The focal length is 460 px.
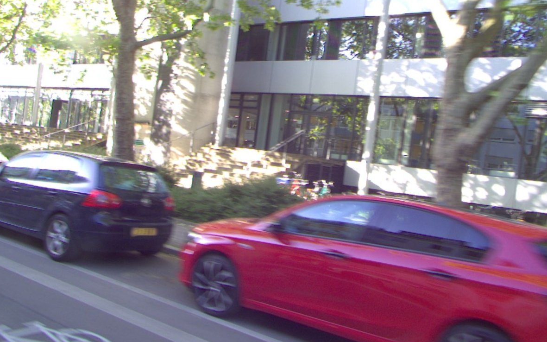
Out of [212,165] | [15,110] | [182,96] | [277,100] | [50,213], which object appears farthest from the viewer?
[15,110]

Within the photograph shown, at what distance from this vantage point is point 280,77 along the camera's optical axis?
80.9 feet

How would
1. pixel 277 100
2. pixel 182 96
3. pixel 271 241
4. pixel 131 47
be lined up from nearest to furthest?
pixel 271 241 < pixel 131 47 < pixel 182 96 < pixel 277 100

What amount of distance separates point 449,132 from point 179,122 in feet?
51.5

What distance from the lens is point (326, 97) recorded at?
82.0ft

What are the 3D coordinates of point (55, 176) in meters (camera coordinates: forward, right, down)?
(7.01, -3.32, 0.08)

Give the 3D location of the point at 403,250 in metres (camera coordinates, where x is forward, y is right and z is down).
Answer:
(3.99, 1.14, 0.67)

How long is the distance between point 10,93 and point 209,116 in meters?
26.6

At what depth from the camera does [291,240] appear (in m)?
4.47

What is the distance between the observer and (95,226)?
603 centimetres

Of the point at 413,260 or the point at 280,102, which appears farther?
the point at 280,102

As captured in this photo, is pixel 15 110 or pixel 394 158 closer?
pixel 394 158

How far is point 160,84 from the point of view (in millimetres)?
22646

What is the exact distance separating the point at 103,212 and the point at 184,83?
54.0 feet

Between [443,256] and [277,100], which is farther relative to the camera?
[277,100]

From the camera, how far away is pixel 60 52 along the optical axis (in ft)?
42.2

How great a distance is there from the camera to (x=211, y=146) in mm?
21592

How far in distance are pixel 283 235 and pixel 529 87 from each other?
5.28 meters

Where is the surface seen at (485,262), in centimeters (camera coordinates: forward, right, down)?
(359, 168, 69)

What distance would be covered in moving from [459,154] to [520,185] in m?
12.1

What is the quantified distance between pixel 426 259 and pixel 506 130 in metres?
25.8

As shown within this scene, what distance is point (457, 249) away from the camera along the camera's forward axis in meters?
3.79

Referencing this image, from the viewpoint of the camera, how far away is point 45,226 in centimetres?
636
